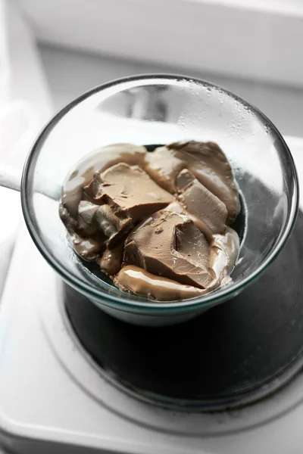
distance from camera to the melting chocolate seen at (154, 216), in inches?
21.7 in.
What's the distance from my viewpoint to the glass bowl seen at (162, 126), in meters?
0.626 m.
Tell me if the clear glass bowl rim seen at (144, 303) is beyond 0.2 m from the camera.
Yes.
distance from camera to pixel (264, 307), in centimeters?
57.2 cm.
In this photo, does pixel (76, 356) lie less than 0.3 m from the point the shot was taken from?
No.
